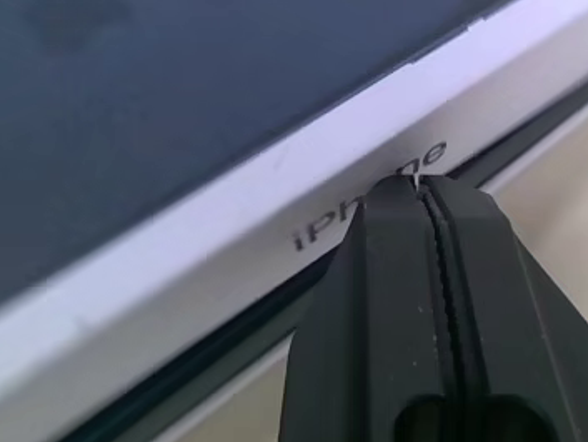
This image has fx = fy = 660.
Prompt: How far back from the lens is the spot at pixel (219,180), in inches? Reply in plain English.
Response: Maybe 3.4 in.

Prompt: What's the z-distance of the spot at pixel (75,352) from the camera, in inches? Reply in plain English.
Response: It's roughly 3.2 in from the lens.

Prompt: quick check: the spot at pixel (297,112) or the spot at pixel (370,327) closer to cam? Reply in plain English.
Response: The spot at pixel (370,327), by the look of it.

